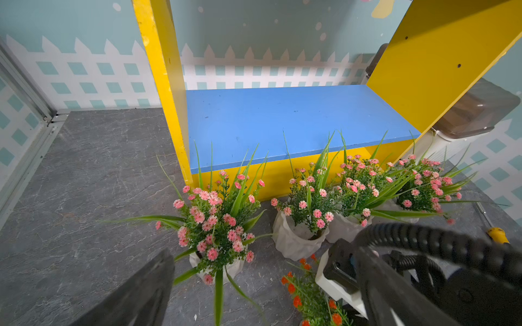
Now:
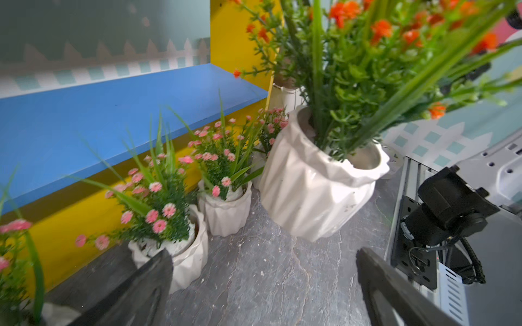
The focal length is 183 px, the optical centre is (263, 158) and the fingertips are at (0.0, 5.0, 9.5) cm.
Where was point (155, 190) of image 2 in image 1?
[322, 195]
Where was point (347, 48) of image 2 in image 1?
out of view
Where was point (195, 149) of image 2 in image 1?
[345, 171]
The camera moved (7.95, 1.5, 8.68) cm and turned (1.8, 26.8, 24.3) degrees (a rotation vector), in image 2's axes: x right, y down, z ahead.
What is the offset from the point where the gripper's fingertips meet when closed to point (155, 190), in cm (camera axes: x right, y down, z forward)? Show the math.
Match in image 1: (322, 195)
Lens distortion: small
Without the rotation = (322, 195) rotated by (-1.8, -26.8, -24.3) degrees = (248, 190)
Parallax in x = 248 - 155 = 93 px
Pixels from centre = 248 - 263 = -15 px
Depth = (focal length * move right - pixels from centre * move ahead) / parallax = (183 * 7.95 - (-15) * 8.68) / 93 = (1454.85 - (-130.2)) / 93 = 1585.05 / 93 = 17.0 cm
Right of the camera ~ -10.0 cm
Down from the camera ~ 2.8 cm
Offset = (right, down, depth) - fingertips = (-10.0, 2.8, 17.0) - (0.0, 5.0, 9.5) = (-10.0, -2.2, 7.5) cm
Between the fingers? no
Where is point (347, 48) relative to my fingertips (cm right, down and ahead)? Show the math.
Match in image 1: out of view, so can't triangulate
Depth by eye ~ 8.8 cm
Right of the camera ~ 4.1 cm
Down from the camera ~ -5.0 cm
Offset = (right, down, depth) - fingertips = (4.1, -5.0, 8.8) - (0.0, 5.0, 9.5) = (4.1, -10.0, -0.7) cm
Between the fingers? no
